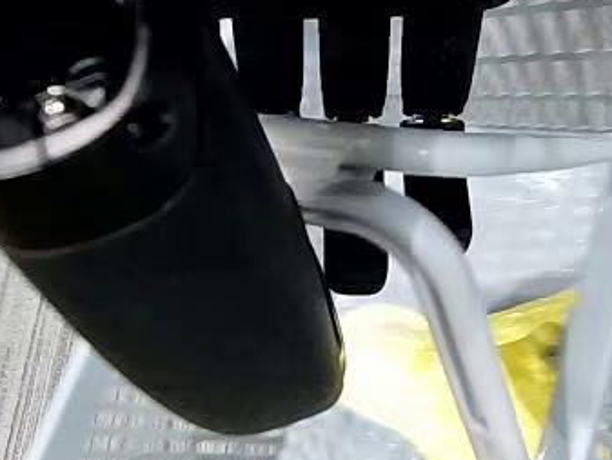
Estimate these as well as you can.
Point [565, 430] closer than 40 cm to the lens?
Yes.
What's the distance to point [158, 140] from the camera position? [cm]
Approx. 5.6 cm.
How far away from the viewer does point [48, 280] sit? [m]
Approx. 0.064 m.
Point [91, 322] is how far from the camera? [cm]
Approx. 6.9 cm.
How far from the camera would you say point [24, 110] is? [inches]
Approx. 2.2 in.
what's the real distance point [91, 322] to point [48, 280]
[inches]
Approx. 0.3 in.
